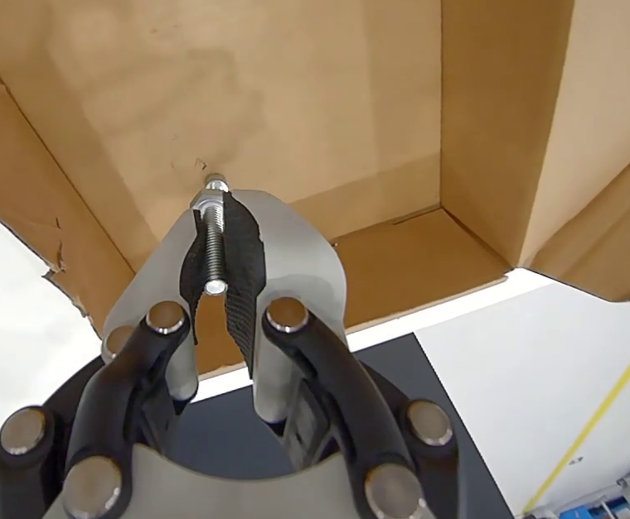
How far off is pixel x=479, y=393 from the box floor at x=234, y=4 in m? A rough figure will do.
2.55 m
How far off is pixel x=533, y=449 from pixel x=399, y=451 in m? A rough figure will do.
3.89 m
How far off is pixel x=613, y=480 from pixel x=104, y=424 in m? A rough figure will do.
6.41 m
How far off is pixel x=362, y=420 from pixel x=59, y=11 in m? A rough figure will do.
0.18 m
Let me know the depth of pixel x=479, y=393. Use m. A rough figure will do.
2.39 m
